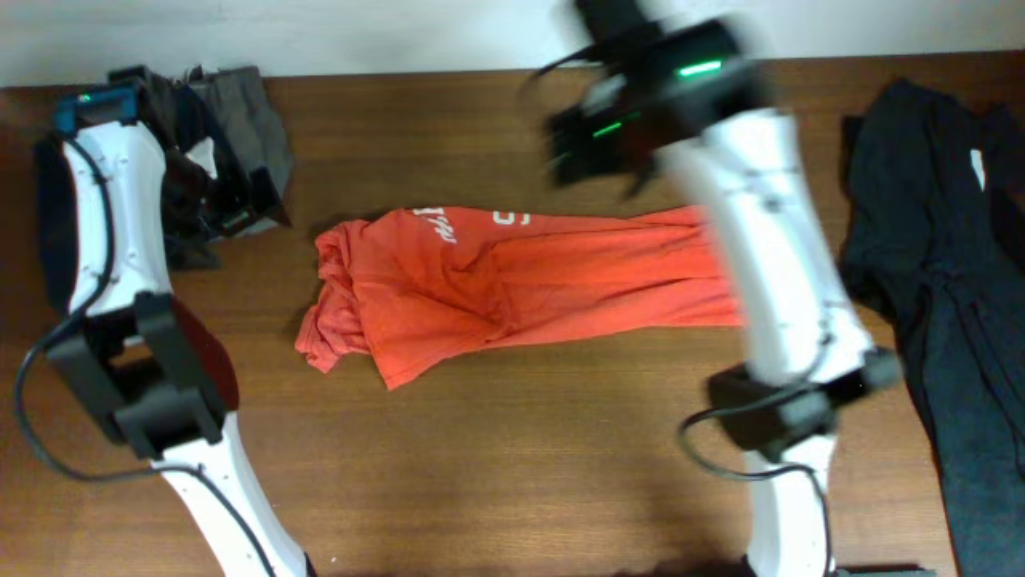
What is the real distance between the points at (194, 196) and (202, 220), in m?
0.035
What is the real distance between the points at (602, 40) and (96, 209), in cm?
41.0
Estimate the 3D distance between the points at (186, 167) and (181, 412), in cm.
27.2
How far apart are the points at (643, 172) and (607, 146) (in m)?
0.052
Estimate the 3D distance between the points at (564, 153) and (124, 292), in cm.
37.1
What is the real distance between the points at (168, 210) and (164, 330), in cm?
25.8
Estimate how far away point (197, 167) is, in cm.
74.5
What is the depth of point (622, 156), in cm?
59.4
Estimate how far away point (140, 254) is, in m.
0.552
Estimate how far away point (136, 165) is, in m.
0.595
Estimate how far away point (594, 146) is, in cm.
63.1
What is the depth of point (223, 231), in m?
0.782
